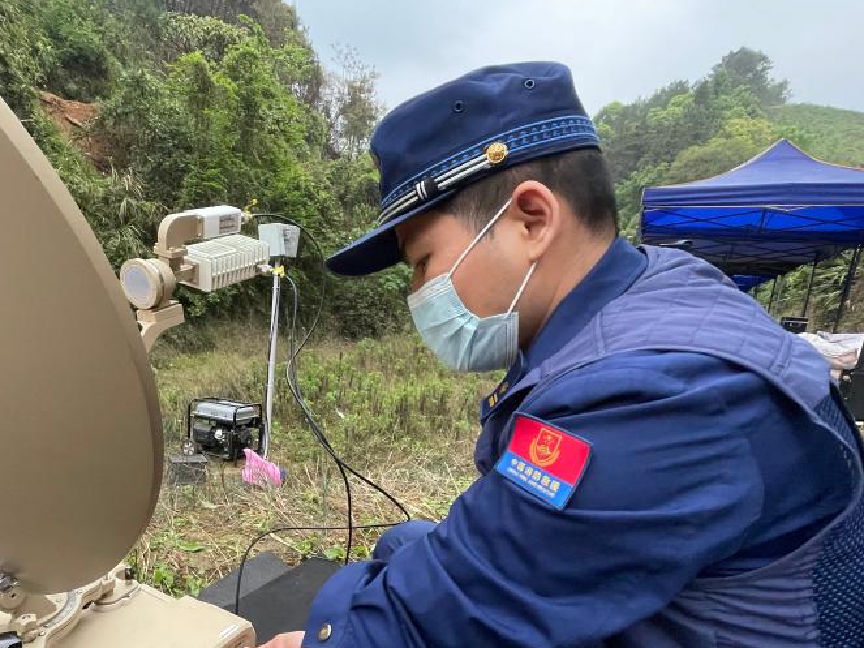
So how long's the navy blue cap at (464, 145)? Give it in millimetres. No need to be exact.
about 267mm
Please tell me the depth of the white face mask at (463, 324) as seen from the camera. Give it in millimetres. No need to be exact.
about 659mm
